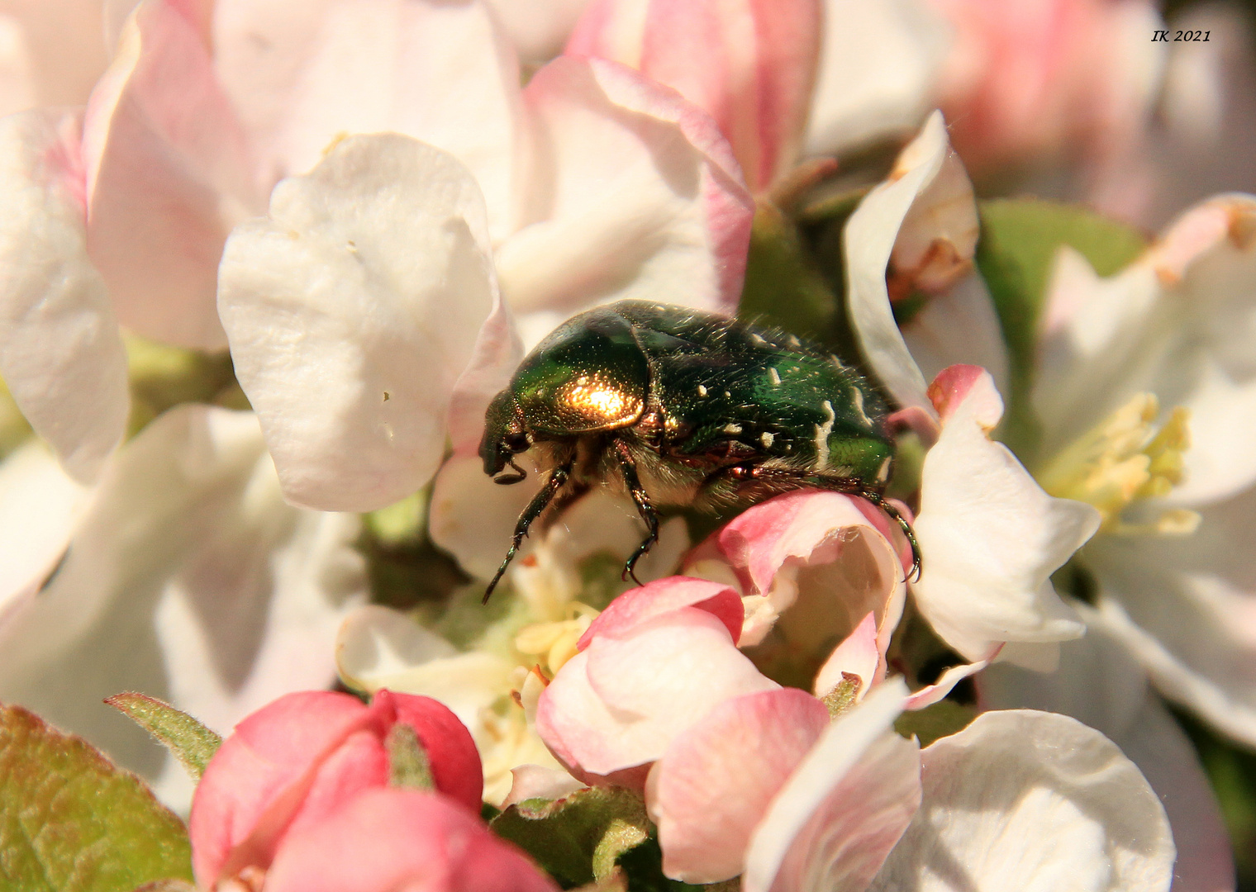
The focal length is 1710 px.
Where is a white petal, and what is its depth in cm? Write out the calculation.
Position in the image: (358, 319)
Endpoints: (328, 507), (392, 135)
Size in pixels = √((392 − 328)² + (507 − 135)²) = 377 px
Physical size ≈ 1.6 cm
Distance = focal length × physical size ÷ size in pixels = 1710 × 1.6 ÷ 377 = 7.3 cm
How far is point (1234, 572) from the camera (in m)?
0.098
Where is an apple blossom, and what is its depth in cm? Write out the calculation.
Position in the image: (316, 771)
Endpoints: (190, 819), (456, 719)
Size in pixels = √((456 − 190)² + (819 − 719)²) = 284 px
Physical size ≈ 1.1 cm
Distance = focal length × physical size ÷ size in pixels = 1710 × 1.1 ÷ 284 = 6.6 cm
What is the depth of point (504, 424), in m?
0.076
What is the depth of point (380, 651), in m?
0.079
